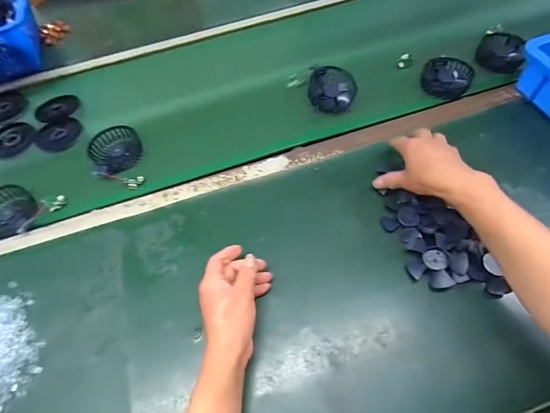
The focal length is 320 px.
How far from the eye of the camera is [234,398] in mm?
332

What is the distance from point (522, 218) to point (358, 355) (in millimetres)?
232

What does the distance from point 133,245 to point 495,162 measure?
605 mm

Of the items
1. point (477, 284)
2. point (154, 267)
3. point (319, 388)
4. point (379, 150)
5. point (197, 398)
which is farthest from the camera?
point (379, 150)

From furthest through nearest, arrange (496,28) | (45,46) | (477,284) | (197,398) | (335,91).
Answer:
(45,46), (496,28), (335,91), (477,284), (197,398)

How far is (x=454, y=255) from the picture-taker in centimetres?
42.4

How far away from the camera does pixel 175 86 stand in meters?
0.732

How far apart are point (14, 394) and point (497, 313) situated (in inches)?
23.65

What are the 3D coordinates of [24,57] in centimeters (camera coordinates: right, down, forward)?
(-54.4, -32.3, 70.6)

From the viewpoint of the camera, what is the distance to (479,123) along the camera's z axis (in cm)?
56.8

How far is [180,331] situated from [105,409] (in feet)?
0.384

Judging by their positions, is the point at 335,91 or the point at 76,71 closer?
the point at 335,91

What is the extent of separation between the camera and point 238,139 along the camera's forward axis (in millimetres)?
728

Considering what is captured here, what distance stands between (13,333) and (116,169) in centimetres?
27.9

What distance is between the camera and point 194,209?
0.504 meters

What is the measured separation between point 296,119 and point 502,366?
53.8 centimetres

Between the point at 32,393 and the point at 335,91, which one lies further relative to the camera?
the point at 335,91

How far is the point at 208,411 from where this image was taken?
0.315m

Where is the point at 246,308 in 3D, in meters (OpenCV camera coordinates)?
(-0.032, 0.111, 0.355)

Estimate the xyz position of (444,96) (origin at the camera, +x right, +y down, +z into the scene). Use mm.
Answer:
(314, -204, 600)

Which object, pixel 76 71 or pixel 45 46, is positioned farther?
pixel 45 46

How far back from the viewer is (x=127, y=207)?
52.6cm

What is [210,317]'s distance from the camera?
1.156 ft
